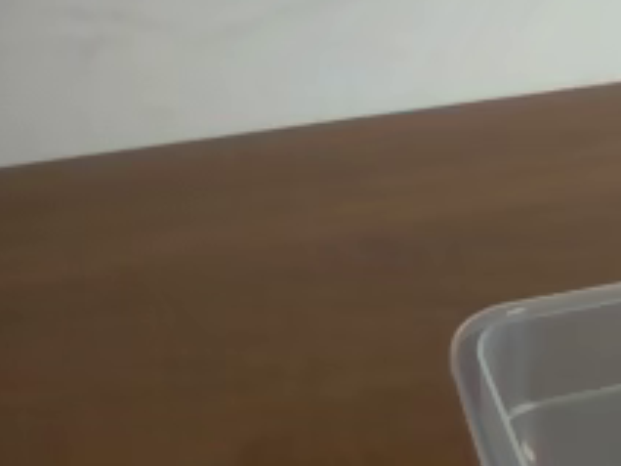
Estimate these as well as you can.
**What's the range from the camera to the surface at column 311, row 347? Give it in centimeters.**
41.8

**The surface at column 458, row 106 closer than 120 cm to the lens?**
Yep.

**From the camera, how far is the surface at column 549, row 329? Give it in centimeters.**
25.1

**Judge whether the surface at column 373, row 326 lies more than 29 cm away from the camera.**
Yep.

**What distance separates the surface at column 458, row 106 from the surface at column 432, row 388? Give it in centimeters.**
28.9

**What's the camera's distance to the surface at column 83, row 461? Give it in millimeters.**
374

